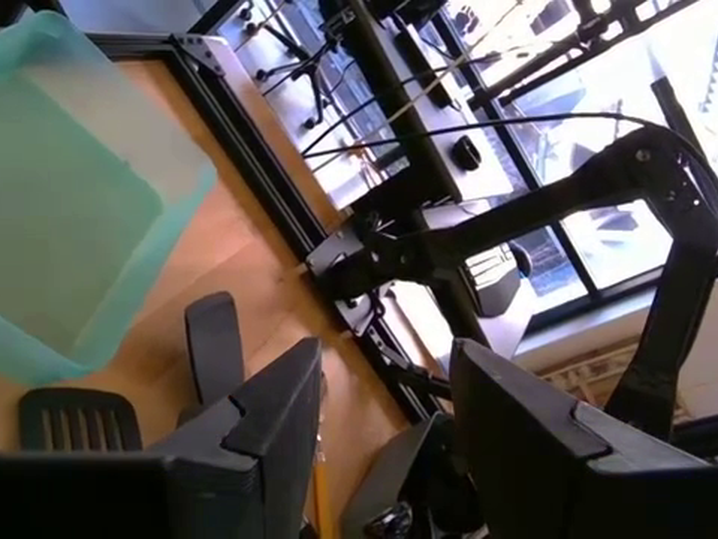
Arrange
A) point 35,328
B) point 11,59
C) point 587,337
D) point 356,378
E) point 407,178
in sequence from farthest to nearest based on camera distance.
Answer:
point 587,337
point 407,178
point 356,378
point 11,59
point 35,328

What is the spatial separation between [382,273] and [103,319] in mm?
333

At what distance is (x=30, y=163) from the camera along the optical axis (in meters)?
0.379

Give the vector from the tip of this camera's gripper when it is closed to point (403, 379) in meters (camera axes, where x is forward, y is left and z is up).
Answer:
(0.565, -0.055, -0.133)

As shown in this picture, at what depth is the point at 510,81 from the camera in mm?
2744

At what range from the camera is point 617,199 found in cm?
49.1

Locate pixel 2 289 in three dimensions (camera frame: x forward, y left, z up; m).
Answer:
(0.322, 0.247, -0.014)

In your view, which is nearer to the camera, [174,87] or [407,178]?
[174,87]

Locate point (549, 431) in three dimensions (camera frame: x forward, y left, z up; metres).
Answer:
(0.066, -0.026, -0.022)

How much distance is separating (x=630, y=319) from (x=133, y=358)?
3.457 metres

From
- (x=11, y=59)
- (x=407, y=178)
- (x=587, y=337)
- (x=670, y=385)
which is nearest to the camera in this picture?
(x=11, y=59)

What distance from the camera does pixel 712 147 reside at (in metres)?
2.823

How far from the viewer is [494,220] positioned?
557mm

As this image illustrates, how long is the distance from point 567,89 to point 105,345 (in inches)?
128.35

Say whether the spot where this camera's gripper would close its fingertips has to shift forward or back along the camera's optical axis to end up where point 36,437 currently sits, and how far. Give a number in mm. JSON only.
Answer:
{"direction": "forward", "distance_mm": 182}

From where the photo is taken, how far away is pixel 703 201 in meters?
0.455

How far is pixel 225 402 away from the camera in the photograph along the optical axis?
0.072 m

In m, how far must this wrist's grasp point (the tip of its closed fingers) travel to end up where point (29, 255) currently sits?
0.347

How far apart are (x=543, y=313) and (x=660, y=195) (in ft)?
11.017

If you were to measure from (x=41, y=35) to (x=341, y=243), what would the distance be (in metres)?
0.431

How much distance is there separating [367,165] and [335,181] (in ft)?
1.573

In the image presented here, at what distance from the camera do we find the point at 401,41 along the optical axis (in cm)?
107.2

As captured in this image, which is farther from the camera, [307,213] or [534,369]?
[534,369]

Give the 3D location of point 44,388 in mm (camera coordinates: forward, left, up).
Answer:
(315, 213, -80)

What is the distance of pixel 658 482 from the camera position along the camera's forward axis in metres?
0.047

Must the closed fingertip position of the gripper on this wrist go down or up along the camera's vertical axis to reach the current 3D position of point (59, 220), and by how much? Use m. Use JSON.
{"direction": "up", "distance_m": 0.060}

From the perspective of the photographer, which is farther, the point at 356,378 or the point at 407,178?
the point at 407,178
